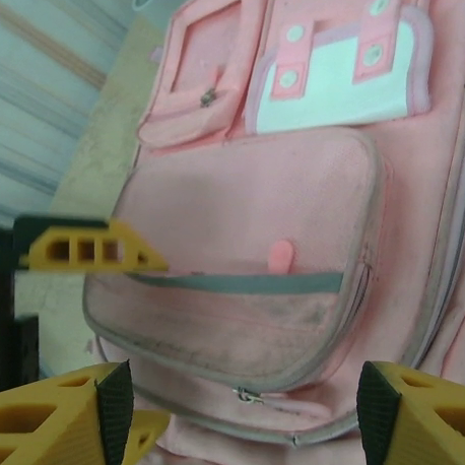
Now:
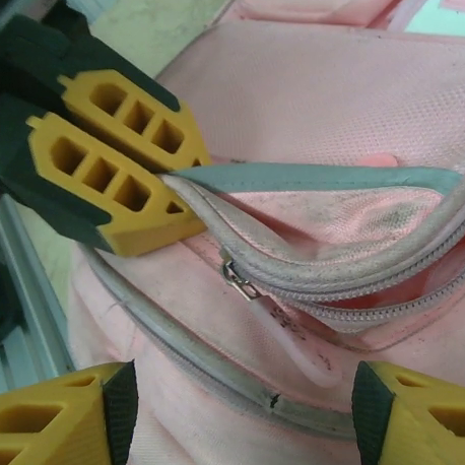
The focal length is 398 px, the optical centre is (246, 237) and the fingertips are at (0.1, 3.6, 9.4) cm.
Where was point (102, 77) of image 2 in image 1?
[46, 237]
